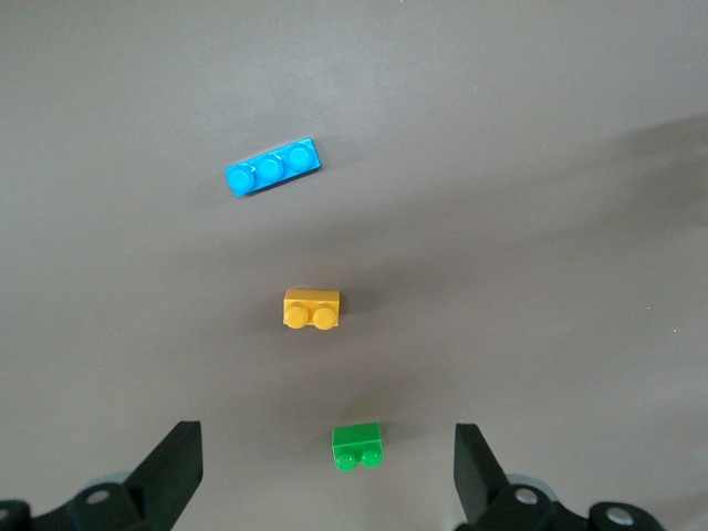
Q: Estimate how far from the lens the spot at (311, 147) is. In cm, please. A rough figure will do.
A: 44
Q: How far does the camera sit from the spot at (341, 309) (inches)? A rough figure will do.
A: 21
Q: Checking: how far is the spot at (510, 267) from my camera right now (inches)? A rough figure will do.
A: 21
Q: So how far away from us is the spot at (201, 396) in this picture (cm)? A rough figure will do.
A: 55
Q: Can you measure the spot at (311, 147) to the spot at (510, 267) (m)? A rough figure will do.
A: 0.28
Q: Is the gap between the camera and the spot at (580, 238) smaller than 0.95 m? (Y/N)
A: Y
